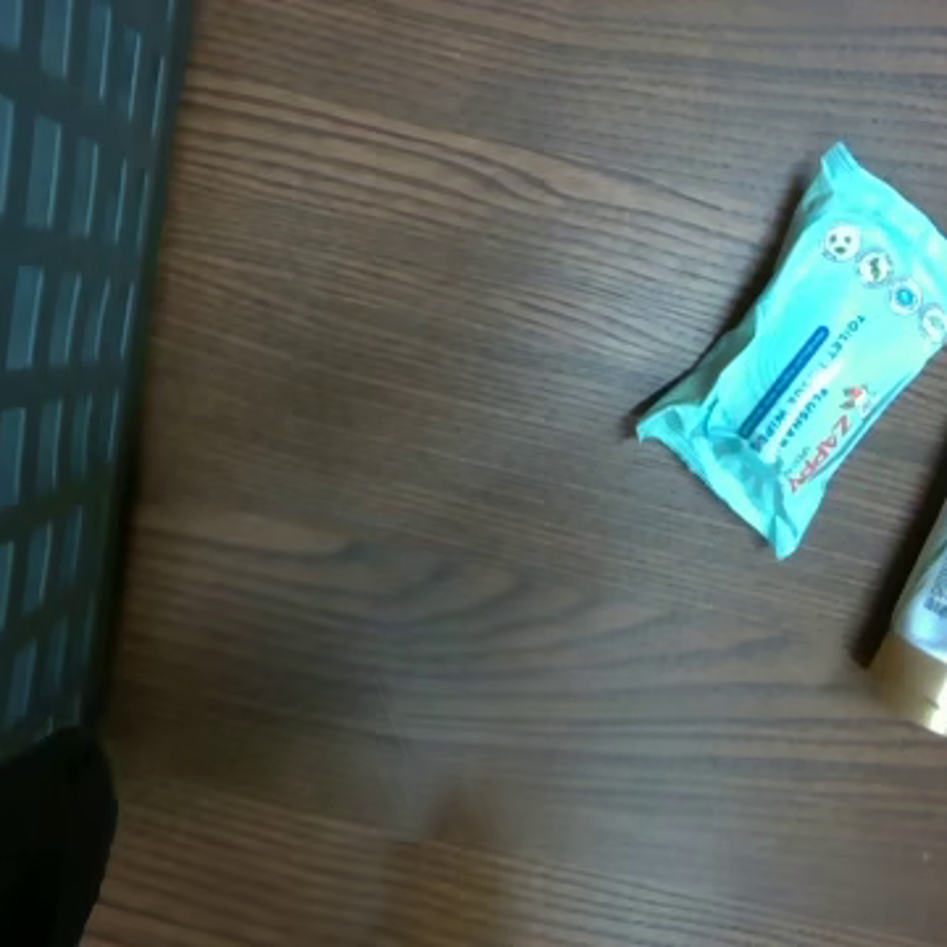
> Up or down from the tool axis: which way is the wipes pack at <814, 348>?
down
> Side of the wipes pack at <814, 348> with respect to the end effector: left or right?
right
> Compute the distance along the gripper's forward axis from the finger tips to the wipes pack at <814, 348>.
approximately 22 cm
